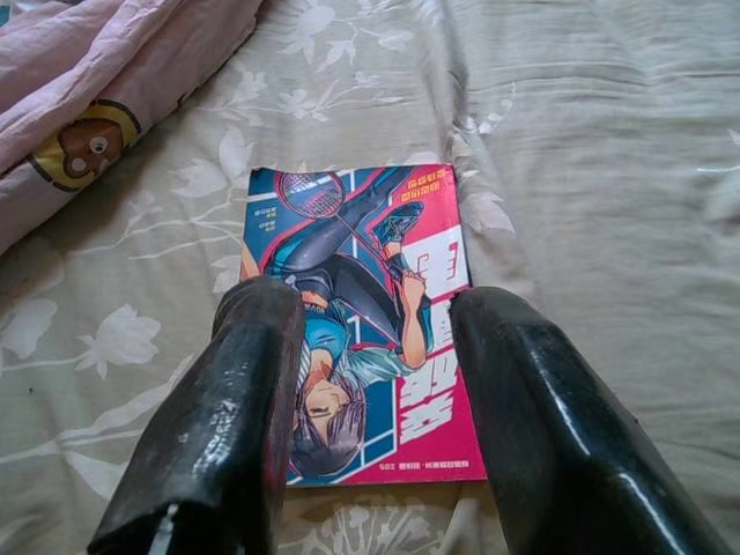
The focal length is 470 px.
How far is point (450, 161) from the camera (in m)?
0.30
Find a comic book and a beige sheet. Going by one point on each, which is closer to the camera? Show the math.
Comic book: pixel (365, 242), depth: about 27.0 cm
Beige sheet: pixel (584, 118), depth: about 32.0 cm
Depths: 27.0 < 32.0
Closer: comic book
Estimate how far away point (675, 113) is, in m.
0.32
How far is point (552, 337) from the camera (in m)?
0.07
